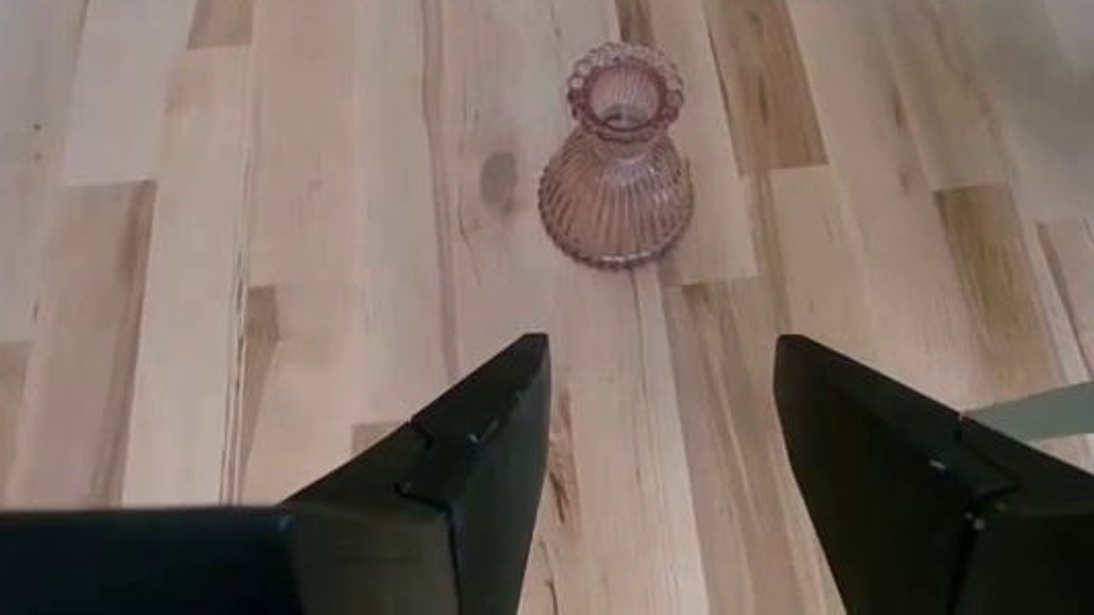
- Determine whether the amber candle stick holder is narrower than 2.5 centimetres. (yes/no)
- no
